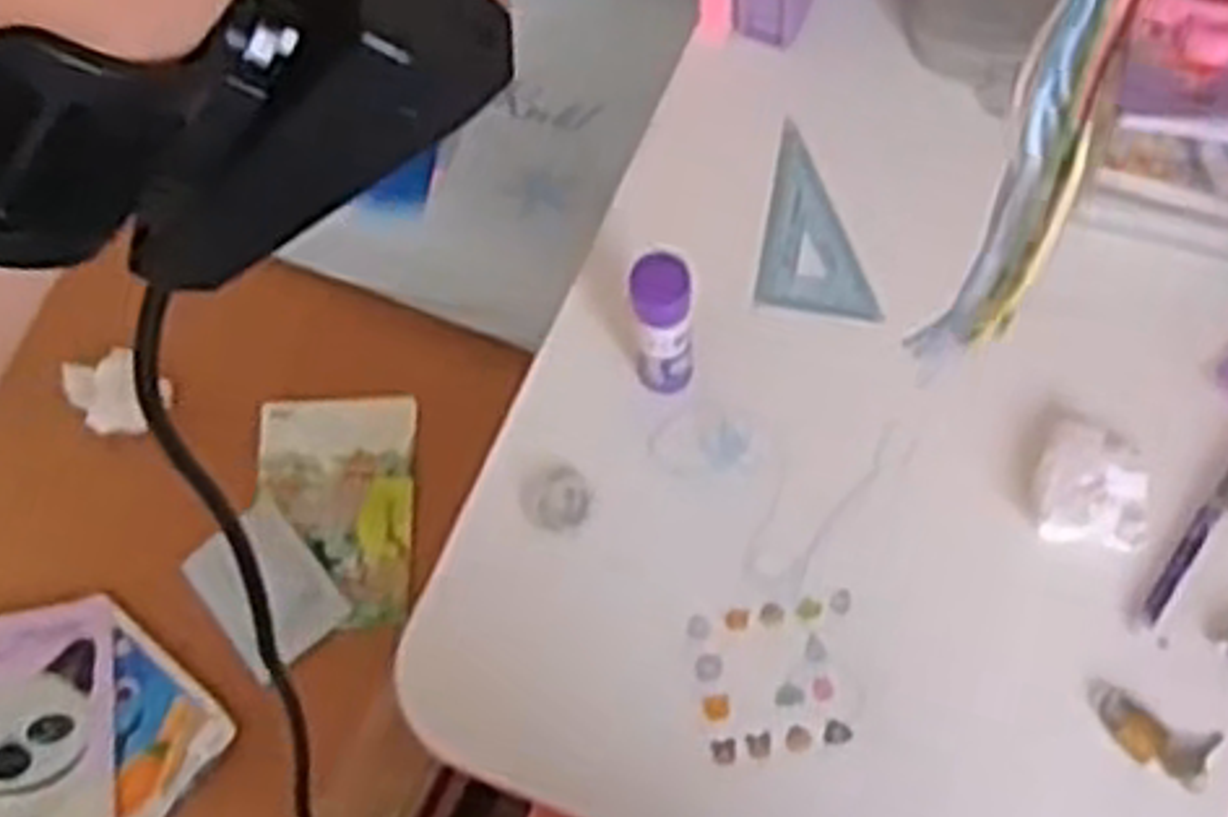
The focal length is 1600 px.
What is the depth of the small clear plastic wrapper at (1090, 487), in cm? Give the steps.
Edges: (1089, 422), (1089, 550)
Physical size: about 6.5 cm
Size in the image = 550 - 422 = 128 px
Depth = focal length * physical size / size in the image = 1600 * 6.5 / 128 = 81.2 cm
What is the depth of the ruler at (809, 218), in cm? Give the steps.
Edges: (794, 123), (794, 314)
Physical size: about 10.6 cm
Size in the image = 314 - 123 = 191 px
Depth = focal length * physical size / size in the image = 1600 * 10.6 / 191 = 88.8 cm
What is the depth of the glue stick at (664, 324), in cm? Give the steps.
Edges: (660, 250), (660, 396)
Physical size: about 7.4 cm
Size in the image = 396 - 250 = 146 px
Depth = focal length * physical size / size in the image = 1600 * 7.4 / 146 = 81.1 cm
